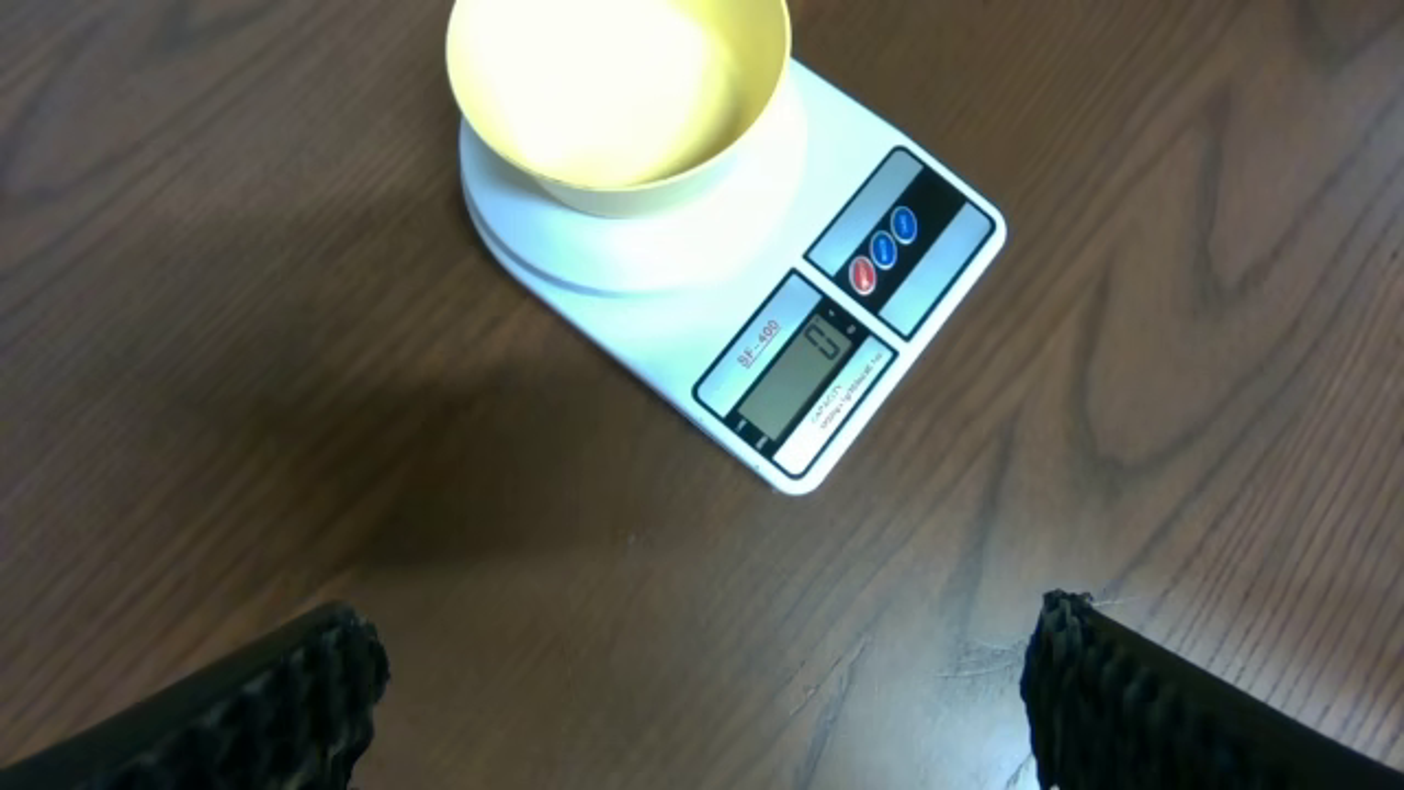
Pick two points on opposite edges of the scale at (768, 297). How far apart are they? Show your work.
Real size ≈ 15.1 cm
Edges: (605, 350), (818, 76)
Apparent size = √((818 - 605)² + (350 - 76)²) = 347 px
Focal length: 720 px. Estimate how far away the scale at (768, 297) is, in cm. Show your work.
Depth = focal length · real size / apparent size = 720 · 15.1 / 347 = 31.3 cm
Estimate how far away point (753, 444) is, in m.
0.278
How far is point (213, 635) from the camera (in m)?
0.280
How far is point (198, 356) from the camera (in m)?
0.307
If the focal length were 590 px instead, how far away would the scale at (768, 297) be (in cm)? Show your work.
Depth = focal length · real size / apparent size = 590 · 15.1 / 347 = 25.7 cm
